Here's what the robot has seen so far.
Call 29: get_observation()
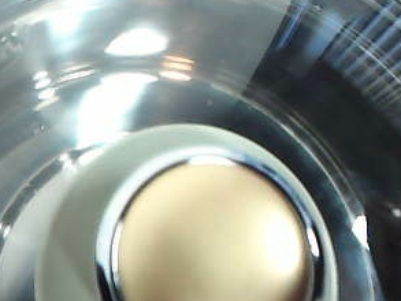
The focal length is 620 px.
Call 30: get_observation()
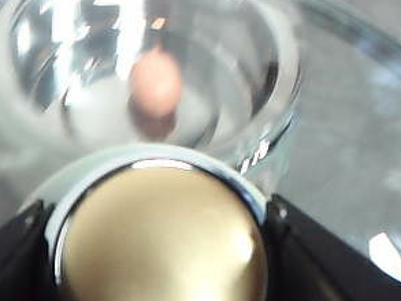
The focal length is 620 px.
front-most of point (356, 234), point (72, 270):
Point (72, 270)
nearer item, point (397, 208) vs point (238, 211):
Point (238, 211)
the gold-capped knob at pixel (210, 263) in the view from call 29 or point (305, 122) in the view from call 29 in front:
The gold-capped knob at pixel (210, 263) in the view from call 29
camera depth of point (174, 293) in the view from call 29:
12.5 cm
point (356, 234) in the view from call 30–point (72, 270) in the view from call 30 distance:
43.4 cm
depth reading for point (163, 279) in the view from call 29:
12.6 cm
